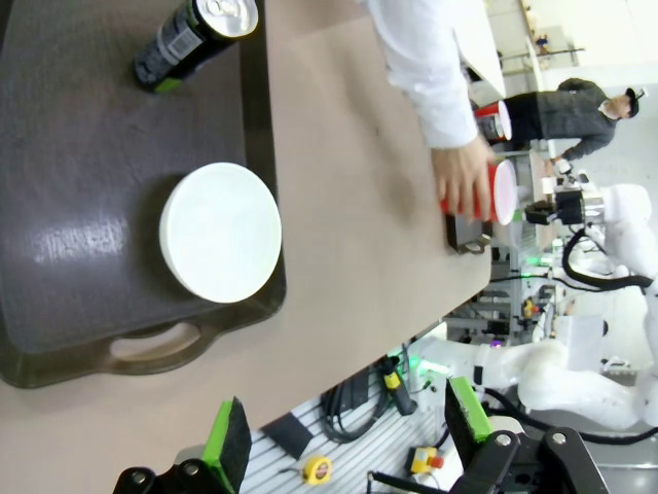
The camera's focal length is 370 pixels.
> Distance from camera: which is greater, pixel <313, 99> or pixel <39, 286>?
pixel <313, 99>
> Which has more distance from the camera: pixel <75, 306> or pixel <632, 196>?
pixel <632, 196>
> How far away from the viewer does pixel <433, 107> sit? A rough figure will do. Don't use digits.
four hundred fifty-seven millimetres
> From the camera's point of view, is pixel <235, 149> or pixel <621, 79> farther away?
pixel <621, 79>
> I want to know how far pixel <313, 99> is from pixel <235, 149>. A rough figure will do. Don't use digits.
one hundred fifty-two millimetres
> Kindly provide the distance between pixel <632, 196> and pixel <621, 79>. A rough figure will do. Don't use digits.
four thousand three hundred ninety-four millimetres
